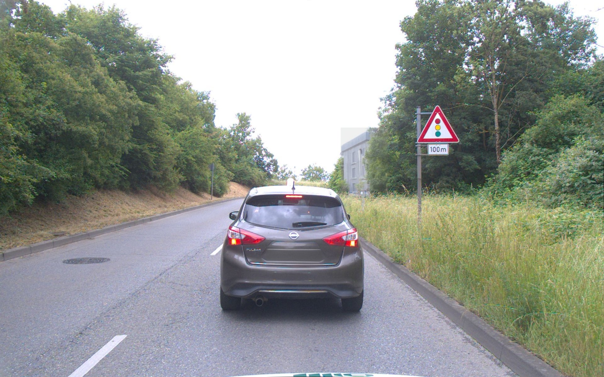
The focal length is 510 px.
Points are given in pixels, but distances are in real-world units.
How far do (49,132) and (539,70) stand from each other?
29.5 meters

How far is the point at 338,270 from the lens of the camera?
226 inches

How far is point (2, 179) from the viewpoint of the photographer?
10.4m

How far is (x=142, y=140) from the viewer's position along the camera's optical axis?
2752 centimetres

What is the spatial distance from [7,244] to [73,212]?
21.4 feet

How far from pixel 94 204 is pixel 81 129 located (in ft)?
22.0

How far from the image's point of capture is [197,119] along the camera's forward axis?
36343mm

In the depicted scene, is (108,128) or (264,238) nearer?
(264,238)

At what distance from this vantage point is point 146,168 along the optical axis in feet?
85.0

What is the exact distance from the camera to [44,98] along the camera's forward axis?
46.5ft

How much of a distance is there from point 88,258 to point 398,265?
622 cm

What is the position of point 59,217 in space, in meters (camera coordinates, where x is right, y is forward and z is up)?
(-7.90, 16.23, -0.99)

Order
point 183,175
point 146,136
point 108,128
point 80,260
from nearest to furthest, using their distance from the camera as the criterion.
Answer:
1. point 80,260
2. point 108,128
3. point 146,136
4. point 183,175

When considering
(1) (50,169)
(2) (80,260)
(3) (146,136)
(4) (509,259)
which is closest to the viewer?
(4) (509,259)

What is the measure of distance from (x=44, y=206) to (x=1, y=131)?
574 centimetres

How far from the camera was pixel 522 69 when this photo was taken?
30.8m

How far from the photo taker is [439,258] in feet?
26.2

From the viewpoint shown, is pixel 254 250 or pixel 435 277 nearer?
pixel 254 250

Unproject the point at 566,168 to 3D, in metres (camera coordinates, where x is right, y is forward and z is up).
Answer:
(8.00, 15.69, 0.51)

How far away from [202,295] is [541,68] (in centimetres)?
2881

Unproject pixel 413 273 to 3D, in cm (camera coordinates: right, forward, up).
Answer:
(177, 843, -139)

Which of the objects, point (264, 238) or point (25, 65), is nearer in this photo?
point (264, 238)

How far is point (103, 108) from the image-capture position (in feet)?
51.1
